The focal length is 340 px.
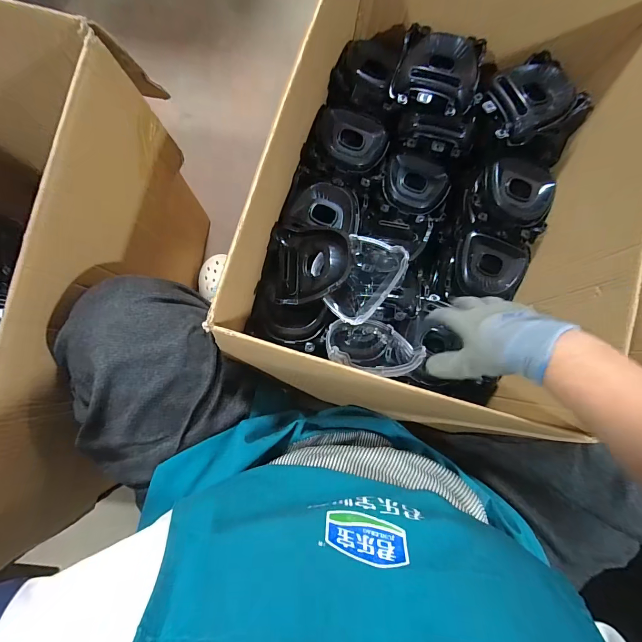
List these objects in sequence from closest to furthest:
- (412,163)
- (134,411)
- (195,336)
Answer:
(134,411), (195,336), (412,163)

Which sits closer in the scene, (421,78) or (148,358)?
(148,358)

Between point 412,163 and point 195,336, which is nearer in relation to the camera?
point 195,336

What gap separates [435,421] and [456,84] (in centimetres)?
51.2

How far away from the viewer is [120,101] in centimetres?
42.4

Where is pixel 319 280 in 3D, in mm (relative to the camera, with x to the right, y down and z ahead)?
(-2, -63, 537)

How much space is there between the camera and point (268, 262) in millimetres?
568

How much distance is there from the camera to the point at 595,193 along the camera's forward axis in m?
0.479

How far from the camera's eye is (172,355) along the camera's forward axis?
1.238 feet

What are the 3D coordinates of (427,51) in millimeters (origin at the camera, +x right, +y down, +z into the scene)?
(171, -432, 547)

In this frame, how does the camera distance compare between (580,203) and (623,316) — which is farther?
(580,203)

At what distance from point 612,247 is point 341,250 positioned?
351 millimetres

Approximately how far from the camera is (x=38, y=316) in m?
0.372

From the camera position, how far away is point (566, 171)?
1.849 feet

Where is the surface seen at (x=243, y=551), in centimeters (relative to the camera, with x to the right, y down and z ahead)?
(-5.1, 15.1, 22.4)

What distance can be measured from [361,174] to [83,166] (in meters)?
0.397

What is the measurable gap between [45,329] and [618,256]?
2.225 feet

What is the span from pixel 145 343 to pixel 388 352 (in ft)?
1.164

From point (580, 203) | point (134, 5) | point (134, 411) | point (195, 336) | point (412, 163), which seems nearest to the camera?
point (134, 411)

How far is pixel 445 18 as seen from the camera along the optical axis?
704 millimetres

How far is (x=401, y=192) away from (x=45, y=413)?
0.625m

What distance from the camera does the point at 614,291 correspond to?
40.6 centimetres

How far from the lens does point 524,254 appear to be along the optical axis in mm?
589
